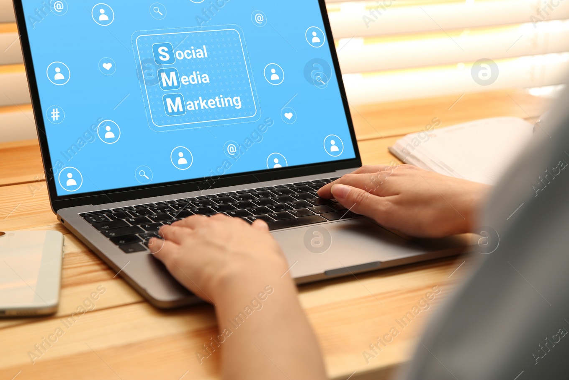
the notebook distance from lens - 0.800 meters
